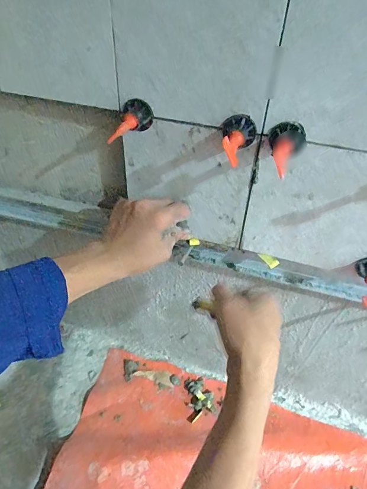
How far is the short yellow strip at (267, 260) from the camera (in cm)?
41.4
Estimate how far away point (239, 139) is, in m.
0.291
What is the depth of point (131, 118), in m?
0.316
